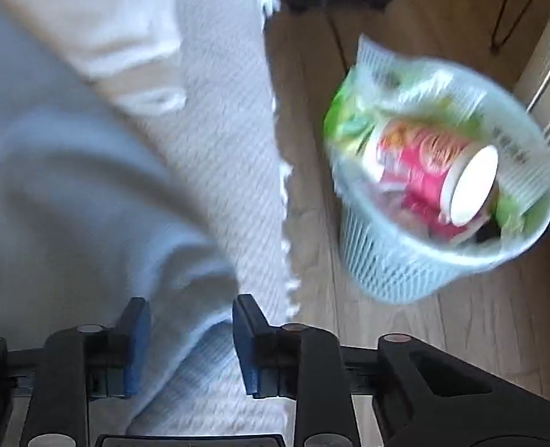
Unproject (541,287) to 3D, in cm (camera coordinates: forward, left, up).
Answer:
(68.0, -44.0, -10.8)

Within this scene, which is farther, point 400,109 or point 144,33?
point 400,109

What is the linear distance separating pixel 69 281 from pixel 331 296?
476mm

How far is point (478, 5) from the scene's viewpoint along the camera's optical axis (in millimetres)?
1007

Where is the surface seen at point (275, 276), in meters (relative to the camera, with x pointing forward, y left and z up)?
(0.319, 0.000, -0.036)

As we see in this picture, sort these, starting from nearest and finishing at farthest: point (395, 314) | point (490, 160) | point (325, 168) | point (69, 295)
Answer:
point (69, 295), point (490, 160), point (395, 314), point (325, 168)

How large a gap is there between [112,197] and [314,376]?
202mm

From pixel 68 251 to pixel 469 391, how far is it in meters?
0.219

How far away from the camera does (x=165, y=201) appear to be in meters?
0.262

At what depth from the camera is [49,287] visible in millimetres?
227

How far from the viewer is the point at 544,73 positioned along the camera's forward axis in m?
0.495

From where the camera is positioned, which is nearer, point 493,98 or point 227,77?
point 227,77

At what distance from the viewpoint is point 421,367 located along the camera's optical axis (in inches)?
3.27

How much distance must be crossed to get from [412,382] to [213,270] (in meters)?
0.184

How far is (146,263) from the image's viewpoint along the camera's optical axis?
9.44 inches

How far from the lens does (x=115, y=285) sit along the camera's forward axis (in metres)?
0.232

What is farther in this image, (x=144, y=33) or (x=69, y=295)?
(x=144, y=33)

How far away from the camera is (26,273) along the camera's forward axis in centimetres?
22.9

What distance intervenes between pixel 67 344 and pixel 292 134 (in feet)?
2.415

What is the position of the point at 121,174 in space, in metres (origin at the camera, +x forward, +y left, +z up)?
(0.258, 0.087, 0.028)

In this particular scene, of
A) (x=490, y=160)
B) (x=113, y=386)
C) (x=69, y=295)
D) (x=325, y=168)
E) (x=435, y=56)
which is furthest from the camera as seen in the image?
(x=435, y=56)

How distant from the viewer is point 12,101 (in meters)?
0.255

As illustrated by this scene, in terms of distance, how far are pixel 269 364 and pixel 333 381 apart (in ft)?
0.074
